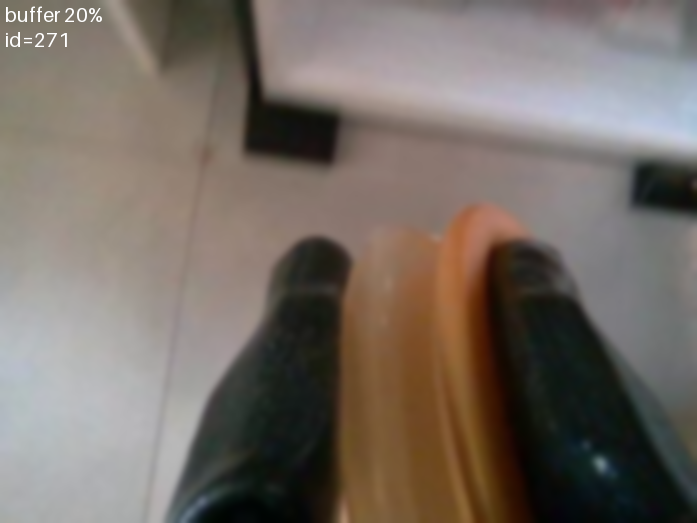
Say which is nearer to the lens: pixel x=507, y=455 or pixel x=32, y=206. pixel x=507, y=455
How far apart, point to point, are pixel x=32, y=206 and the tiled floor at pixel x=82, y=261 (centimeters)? 9.0 centimetres
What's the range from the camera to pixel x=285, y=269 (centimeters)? 9.1 centimetres
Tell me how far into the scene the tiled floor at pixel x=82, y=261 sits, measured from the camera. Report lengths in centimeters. 64.9 centimetres
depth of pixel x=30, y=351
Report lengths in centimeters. 63.0 centimetres
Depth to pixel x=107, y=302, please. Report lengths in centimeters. 64.5 centimetres
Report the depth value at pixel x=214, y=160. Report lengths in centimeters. 67.9 centimetres
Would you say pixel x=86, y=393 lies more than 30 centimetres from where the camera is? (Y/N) Y
